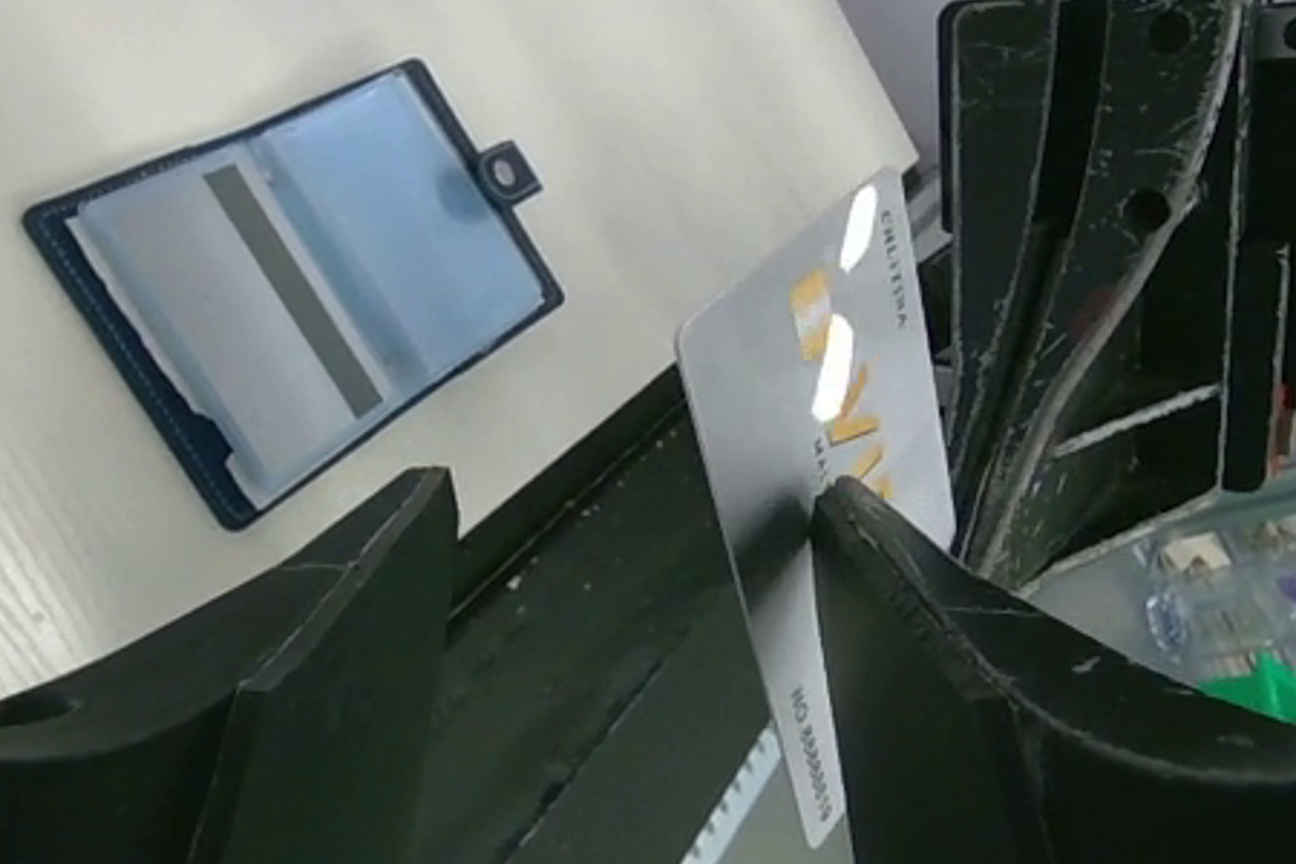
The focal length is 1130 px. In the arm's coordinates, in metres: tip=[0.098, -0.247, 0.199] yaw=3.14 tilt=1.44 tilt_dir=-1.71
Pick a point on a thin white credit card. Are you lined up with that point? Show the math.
Thin white credit card: at (807, 367)
Spot straight below the gripper: (626, 506)
Error right in the image ≈ 0.009 m
Error up in the image ≈ 0.015 m
Image right, in the arm's axes = (cos(yaw), sin(yaw)) = (cos(3.14), sin(3.14)) = (-1.000, 0.002)
Image up, in the arm's axes = (-sin(yaw), cos(yaw)) = (-0.002, -1.000)
Move = error right · image right + error up · image up = 0.009 · (-1.000, 0.002) + 0.015 · (-0.002, -1.000) = (-0.009, -0.015) m
Target = tip + move = (0.098, -0.247) + (-0.009, -0.015) = (0.089, -0.262) m
Distance to move = √((-0.009)² + (-0.015)²) = 0.017 m
Lined up (within 0.02 m)? 0.017 < 0.02, so yes
